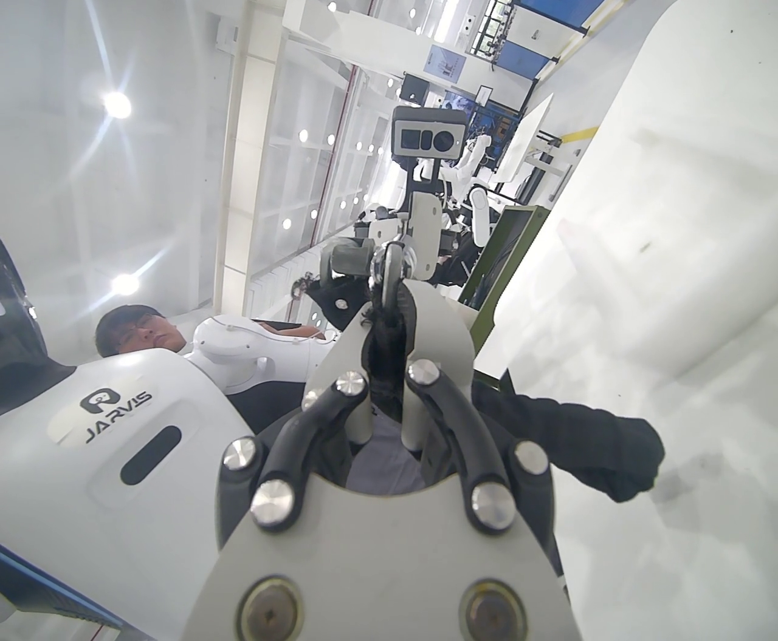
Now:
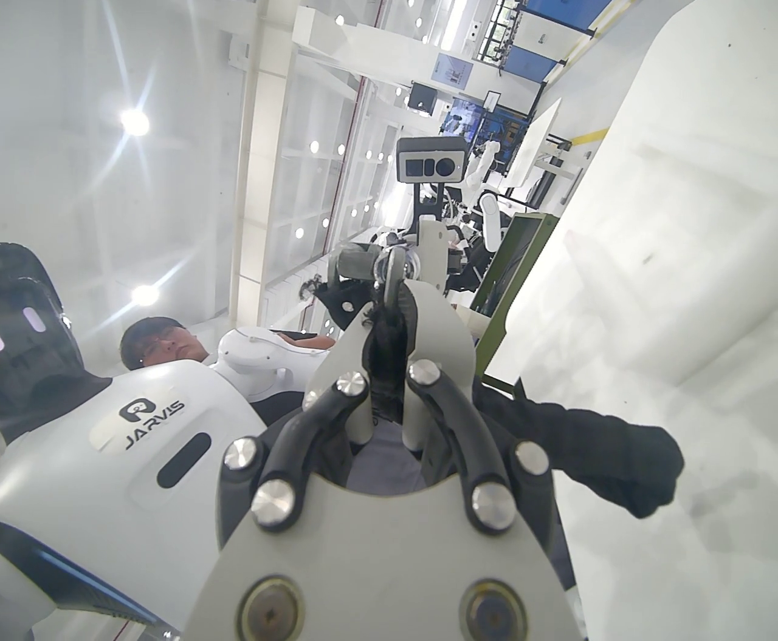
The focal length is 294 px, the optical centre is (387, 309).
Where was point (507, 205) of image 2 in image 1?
[496, 201]
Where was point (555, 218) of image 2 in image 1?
[546, 210]
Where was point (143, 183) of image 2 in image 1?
[124, 168]
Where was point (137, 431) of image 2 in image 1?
[99, 423]
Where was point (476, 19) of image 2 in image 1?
[470, 12]
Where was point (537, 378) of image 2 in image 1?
[525, 368]
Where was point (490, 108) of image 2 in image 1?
[482, 102]
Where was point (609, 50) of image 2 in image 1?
[602, 48]
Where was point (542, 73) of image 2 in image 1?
[534, 70]
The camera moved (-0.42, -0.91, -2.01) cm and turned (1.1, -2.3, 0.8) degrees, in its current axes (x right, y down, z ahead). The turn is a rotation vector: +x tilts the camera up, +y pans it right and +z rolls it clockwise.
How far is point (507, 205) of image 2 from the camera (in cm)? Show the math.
Match in image 1: (496, 201)
Lens distortion: small
Corrected for the turn = (496, 201) rotated by (-1.1, 2.3, -0.8) degrees = (507, 204)
Disparity in y = 204 - 205 = -1 px, too small to triangulate
Depth by eye ≈ 306.4 cm
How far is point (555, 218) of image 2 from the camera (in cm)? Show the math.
Match in image 1: (546, 210)
Lens distortion: small
Corrected for the turn = (546, 210) rotated by (-1.1, 2.3, -0.8) degrees = (559, 212)
Disparity in y = 212 - 218 = -6 px, too small to triangulate
Depth by eye ≈ 65.4 cm
